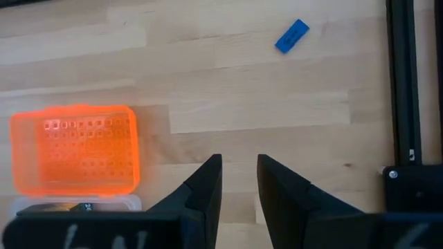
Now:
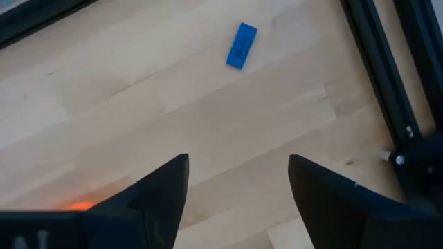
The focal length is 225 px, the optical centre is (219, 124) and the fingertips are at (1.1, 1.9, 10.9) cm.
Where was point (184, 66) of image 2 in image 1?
[242, 37]
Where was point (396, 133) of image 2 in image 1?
[399, 153]
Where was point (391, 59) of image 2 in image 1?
[415, 89]
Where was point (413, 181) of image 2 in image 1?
[399, 198]
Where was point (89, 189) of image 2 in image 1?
[137, 104]
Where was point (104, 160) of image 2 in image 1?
[156, 86]
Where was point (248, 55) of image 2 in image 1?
[294, 45]
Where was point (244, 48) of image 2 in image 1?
[293, 38]
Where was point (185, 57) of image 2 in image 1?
[245, 30]
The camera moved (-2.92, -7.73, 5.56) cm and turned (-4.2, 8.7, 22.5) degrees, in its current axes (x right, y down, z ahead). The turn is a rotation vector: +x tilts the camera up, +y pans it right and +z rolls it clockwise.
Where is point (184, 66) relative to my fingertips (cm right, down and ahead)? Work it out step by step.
Match in image 1: (242, 37)
Lens distortion: small
Corrected for the turn = (242, 37) rotated by (4.2, -8.7, -22.5) degrees = (169, 22)
Shift in y = 22 − 66 = -44 px
Pixels from centre = 22 − 124 = -102 px
Depth = (focal length × move down − pixels from centre × move ahead) / shift = (225 × (-7.73) − (-102) × 5.56) / (-44) = (-1739.25 − (-567.12)) / (-44) = -1172.13 / (-44) = 26.6 cm
Right of the camera ≈ -4.2 cm
Down from the camera ≈ -7.0 cm
Offset = (right, down, depth) − fingertips = (-4.2, -7.0, 26.6) − (1.1, 1.9, 10.9) = (-5.3, -8.9, 15.7) cm
Is that point where the fingertips would close? no
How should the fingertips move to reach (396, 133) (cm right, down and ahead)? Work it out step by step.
Match in image 1: (399, 153)
Lens distortion: small
Corrected for the turn = (399, 153) rotated by (4.2, -8.7, -22.5) degrees = (345, 77)
Shift in y = 77 − 133 = -56 px
Pixels from centre = 77 − 124 = -47 px
Depth = (focal length × move down − pixels from centre × move ahead) / shift = (225 × (-7.73) − (-47) × 5.56) / (-56) = (-1739.25 − (-261.32)) / (-56) = -1477.93 / (-56) = 26.4 cm
Right of the camera ≈ 21.1 cm
Down from the camera ≈ 1.1 cm
Offset = (right, down, depth) − fingertips = (21.1, 1.1, 26.4) − (1.1, 1.9, 10.9) = (20.0, -0.8, 15.5) cm
Is that point where the fingertips would close? no
